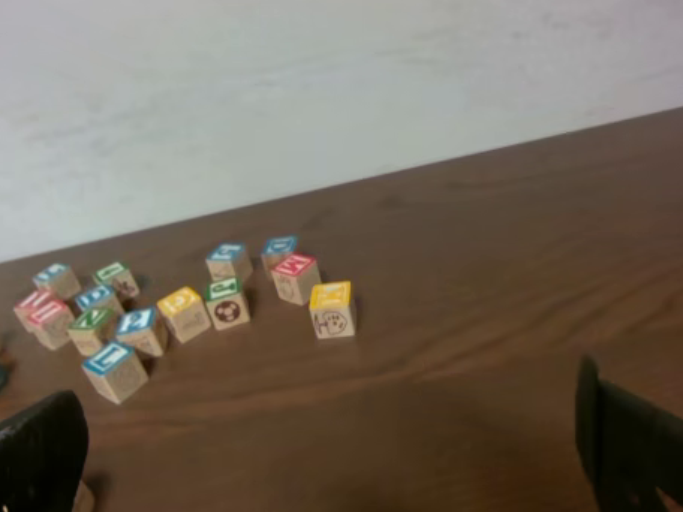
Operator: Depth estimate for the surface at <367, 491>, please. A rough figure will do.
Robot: Around 0.26 m
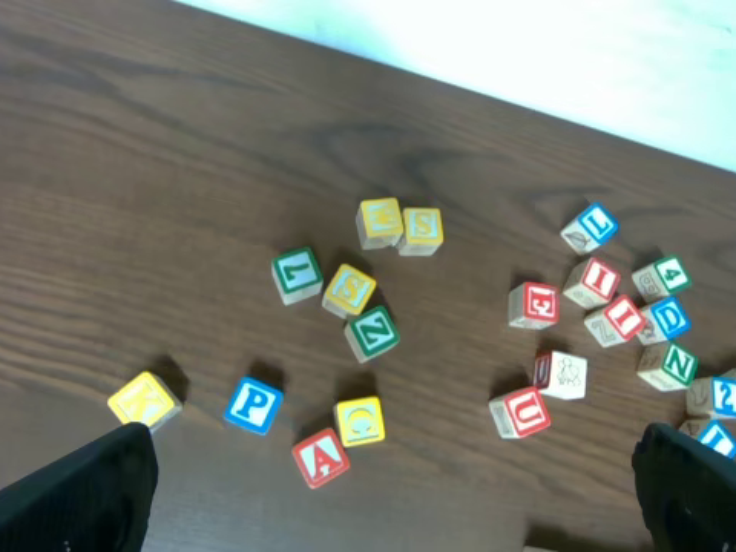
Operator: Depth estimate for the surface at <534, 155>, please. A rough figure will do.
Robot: Around 0.47 m
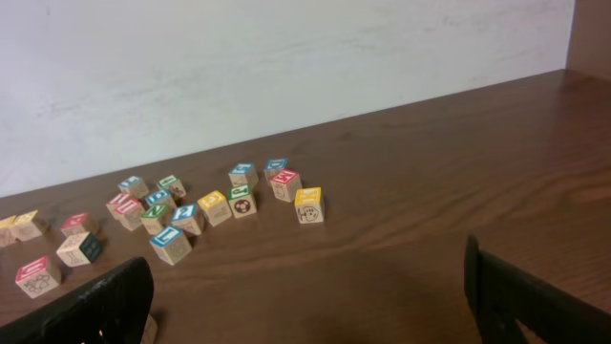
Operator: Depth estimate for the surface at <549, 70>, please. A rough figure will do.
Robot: Around 0.62 m
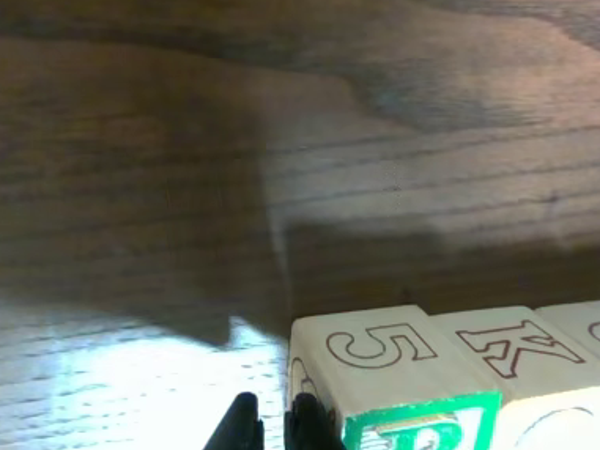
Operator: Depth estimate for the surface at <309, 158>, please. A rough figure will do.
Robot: Around 0.10 m
